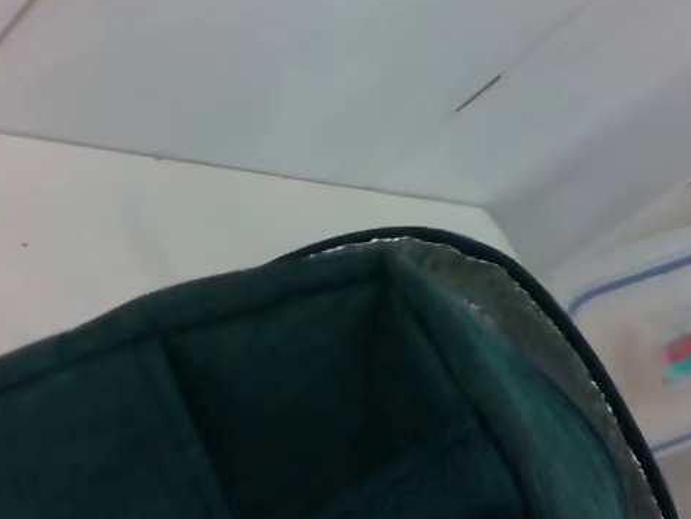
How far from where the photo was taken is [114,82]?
426 mm

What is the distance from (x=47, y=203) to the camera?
0.414 meters

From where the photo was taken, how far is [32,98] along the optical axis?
0.406m

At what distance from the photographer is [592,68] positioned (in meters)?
0.701

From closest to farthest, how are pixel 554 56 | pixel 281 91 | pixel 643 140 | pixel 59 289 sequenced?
pixel 59 289
pixel 281 91
pixel 554 56
pixel 643 140

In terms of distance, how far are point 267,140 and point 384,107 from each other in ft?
0.289

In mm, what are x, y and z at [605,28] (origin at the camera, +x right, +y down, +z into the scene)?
(186, -166, 647)

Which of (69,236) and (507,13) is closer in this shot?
(69,236)

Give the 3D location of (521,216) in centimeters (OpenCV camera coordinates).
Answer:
(19.1, -4.7, 97.2)

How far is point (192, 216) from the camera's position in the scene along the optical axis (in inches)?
19.58

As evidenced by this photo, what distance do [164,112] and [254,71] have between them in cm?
5.2

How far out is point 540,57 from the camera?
2.094 feet

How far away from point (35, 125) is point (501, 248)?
1.776 ft

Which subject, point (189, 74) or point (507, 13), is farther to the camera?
point (507, 13)

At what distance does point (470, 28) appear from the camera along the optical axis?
21.60 inches

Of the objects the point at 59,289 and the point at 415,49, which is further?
the point at 415,49

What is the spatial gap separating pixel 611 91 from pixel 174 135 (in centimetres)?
42.8

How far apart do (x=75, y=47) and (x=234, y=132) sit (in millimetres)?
143

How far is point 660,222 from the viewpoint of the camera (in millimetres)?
1282

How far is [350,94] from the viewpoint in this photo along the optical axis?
0.549 metres

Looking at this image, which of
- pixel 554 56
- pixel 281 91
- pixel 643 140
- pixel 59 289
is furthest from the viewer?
pixel 643 140

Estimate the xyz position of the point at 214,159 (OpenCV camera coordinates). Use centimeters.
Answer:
(-7.9, -6.1, 53.7)

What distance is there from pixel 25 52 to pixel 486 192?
54.5cm
